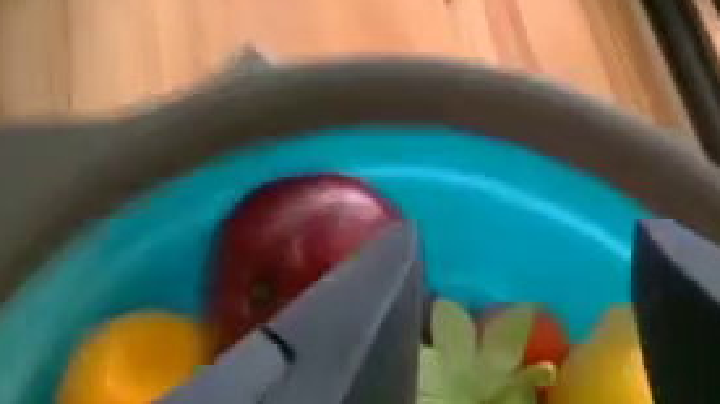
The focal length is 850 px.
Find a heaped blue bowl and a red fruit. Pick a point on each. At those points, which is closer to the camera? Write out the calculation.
Heaped blue bowl: at (528, 225), depth ≈ 19.4 cm
Red fruit: at (301, 222), depth ≈ 15.9 cm
Depths: 15.9 < 19.4
Closer to the camera: red fruit
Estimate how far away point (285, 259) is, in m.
0.15
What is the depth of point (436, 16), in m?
0.45
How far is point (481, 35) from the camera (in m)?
0.45
